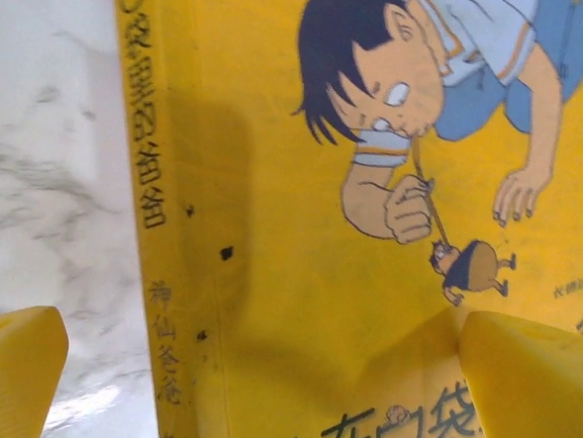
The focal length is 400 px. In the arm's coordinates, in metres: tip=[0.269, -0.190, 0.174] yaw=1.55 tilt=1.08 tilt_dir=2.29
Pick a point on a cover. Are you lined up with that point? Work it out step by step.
Cover: pixel (320, 299)
Going straight down, the gripper lands at: (262, 330)
Gap right in the picture: about -0.006 m (measured parallel to the ground, though from here the point appears right of the landing spot)
Gap up in the picture: about 0.009 m
Picture right, in the arm's axes = (cos(yaw), sin(yaw)) = (cos(1.55), sin(1.55)) = (0.021, 1.000)
Picture up, in the arm's axes = (-sin(yaw), cos(yaw)) = (-1.000, 0.021)
Move = gap right * picture right + gap up * picture up = -0.006 * (0.021, 1.000) + 0.009 * (-1.000, 0.021) = (-0.009, -0.006) m
Goal = tip + move = (0.269, -0.190) + (-0.009, -0.006) = (0.260, -0.196) m
Length of the move = sqrt((-0.009)^2 + (-0.006)^2) = 0.011 m
Lined up (within 0.02 m)? 0.011 < 0.02, so yes
